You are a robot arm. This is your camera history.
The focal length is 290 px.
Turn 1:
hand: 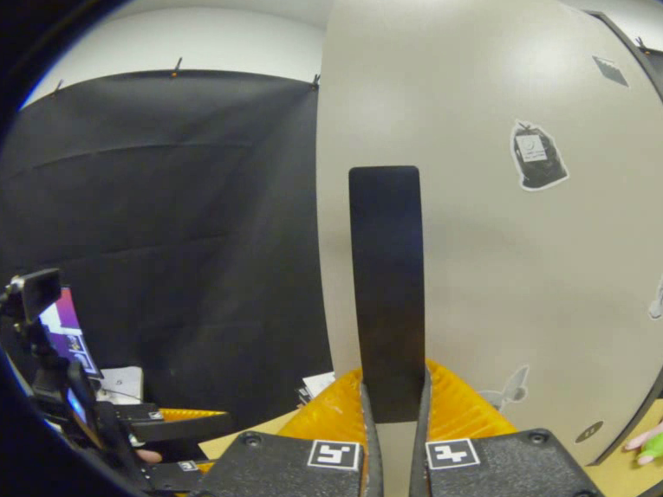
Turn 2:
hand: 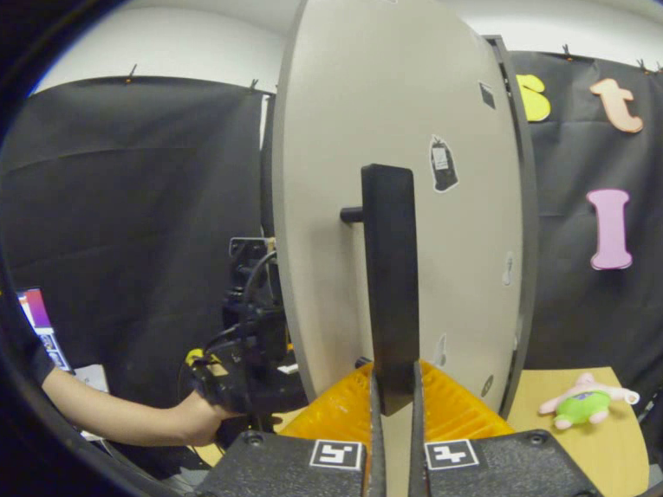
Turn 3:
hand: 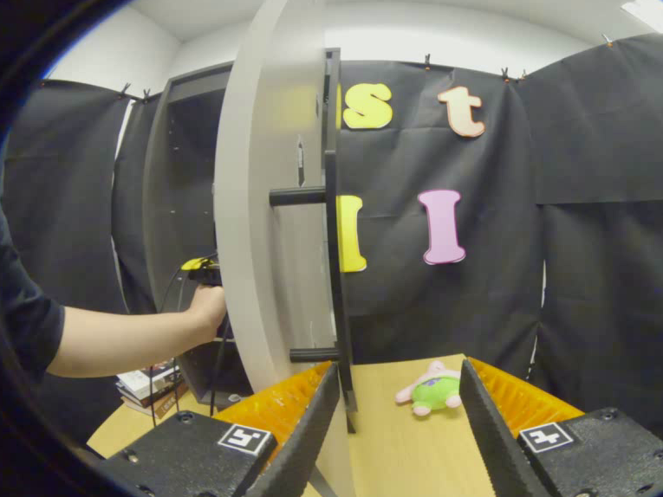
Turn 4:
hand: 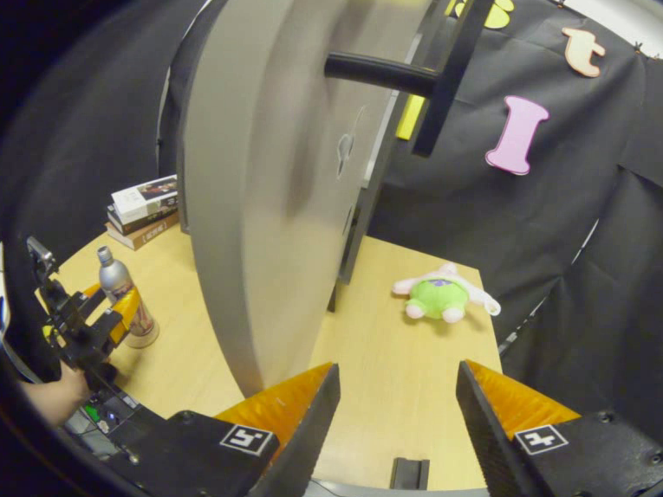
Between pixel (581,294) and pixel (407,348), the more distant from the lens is pixel (581,294).
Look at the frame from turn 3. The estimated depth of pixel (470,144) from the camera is 0.87 metres.
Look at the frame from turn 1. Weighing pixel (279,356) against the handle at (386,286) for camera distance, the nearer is the handle at (386,286).
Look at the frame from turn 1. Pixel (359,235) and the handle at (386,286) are 0.03 metres apart.
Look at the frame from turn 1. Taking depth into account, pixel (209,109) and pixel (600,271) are 0.86 metres apart.
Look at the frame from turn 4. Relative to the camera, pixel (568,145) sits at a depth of 0.56 metres.
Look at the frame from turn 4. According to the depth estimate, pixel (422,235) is 0.86 metres from the camera.
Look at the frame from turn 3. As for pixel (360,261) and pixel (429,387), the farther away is pixel (360,261).
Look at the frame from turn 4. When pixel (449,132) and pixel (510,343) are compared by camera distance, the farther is pixel (510,343).
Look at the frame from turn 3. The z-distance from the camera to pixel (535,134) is 0.76 metres.
